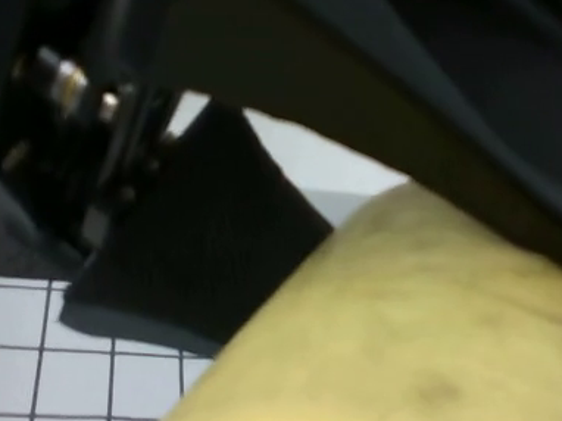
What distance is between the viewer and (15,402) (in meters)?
0.41

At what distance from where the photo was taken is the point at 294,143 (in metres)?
0.54

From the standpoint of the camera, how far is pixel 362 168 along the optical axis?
1.746 feet

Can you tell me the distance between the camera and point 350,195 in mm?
513

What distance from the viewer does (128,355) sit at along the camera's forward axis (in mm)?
447

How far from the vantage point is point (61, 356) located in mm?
433

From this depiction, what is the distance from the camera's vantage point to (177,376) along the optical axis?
44.6 cm

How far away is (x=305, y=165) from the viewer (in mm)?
523
